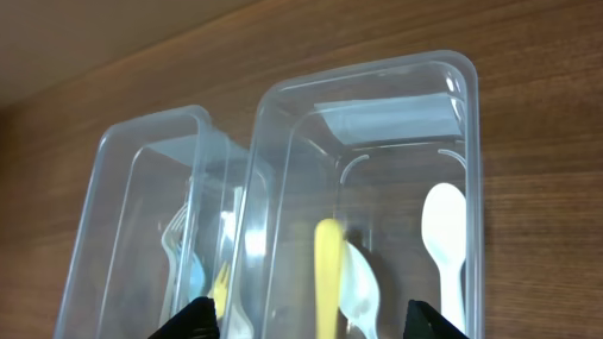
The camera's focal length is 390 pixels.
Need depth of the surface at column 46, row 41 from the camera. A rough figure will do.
About 542 mm from the camera.
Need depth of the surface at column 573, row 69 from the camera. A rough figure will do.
About 251 mm from the camera.
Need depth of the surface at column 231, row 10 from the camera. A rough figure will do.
About 465 mm from the camera.
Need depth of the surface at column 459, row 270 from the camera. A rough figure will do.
About 241 mm from the camera.
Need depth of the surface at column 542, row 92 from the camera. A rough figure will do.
About 257 mm from the camera.
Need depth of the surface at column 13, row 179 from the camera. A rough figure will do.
About 642 mm from the camera.
